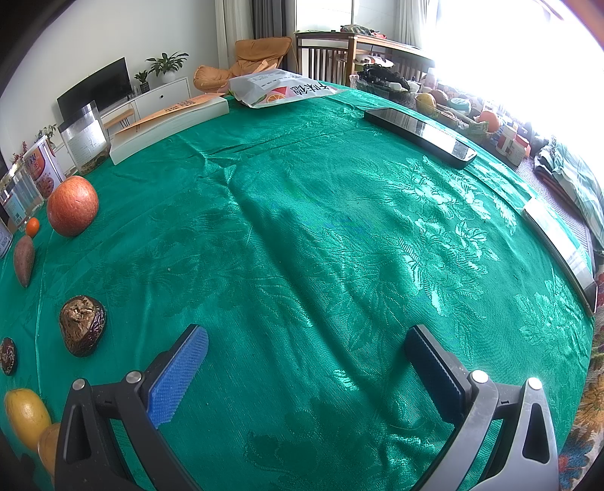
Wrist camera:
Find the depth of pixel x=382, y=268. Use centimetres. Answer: Roughly 13.5 cm.
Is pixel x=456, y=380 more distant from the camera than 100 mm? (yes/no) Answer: No.
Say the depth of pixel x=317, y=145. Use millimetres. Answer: 224 mm, roughly.
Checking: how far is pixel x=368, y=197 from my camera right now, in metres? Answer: It's roughly 0.173 m from the lens.
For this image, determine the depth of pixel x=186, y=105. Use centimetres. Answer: 28.3 cm.
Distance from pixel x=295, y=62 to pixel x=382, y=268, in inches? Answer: My estimate is 92.3 in.
